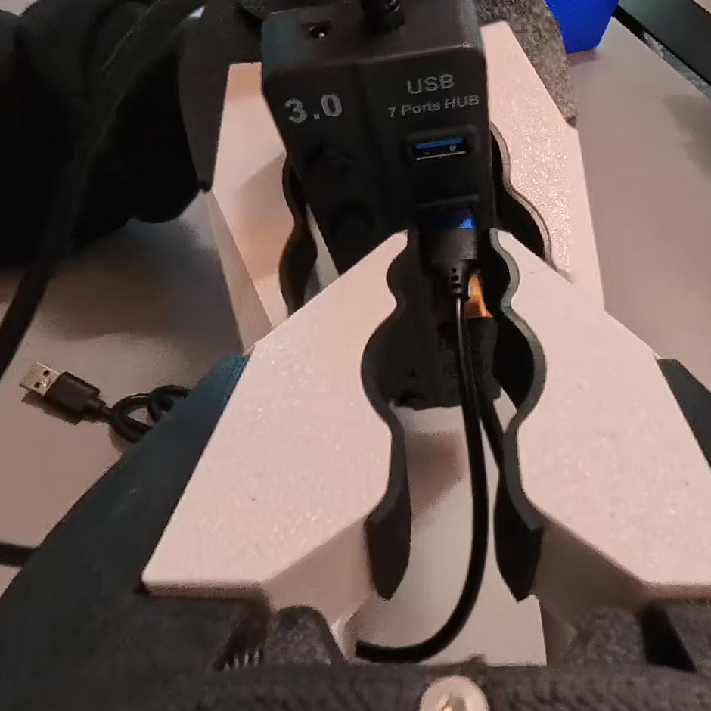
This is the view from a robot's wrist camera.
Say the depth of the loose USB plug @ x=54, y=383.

Seen from the camera, the loose USB plug @ x=54, y=383 lies at a depth of 301 mm.

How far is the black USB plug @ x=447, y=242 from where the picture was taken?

From the look of it, the black USB plug @ x=447, y=242 is 136 mm from the camera.

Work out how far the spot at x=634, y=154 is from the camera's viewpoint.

The camera is separated from the spot at x=634, y=154 by 415 mm.

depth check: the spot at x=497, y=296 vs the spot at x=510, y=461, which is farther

Of the spot at x=497, y=296 and the spot at x=510, y=461, the one farther from the camera is the spot at x=497, y=296.

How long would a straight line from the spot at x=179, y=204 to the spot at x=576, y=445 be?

As the crow flies, the spot at x=179, y=204 to the spot at x=576, y=445 is 283 mm.

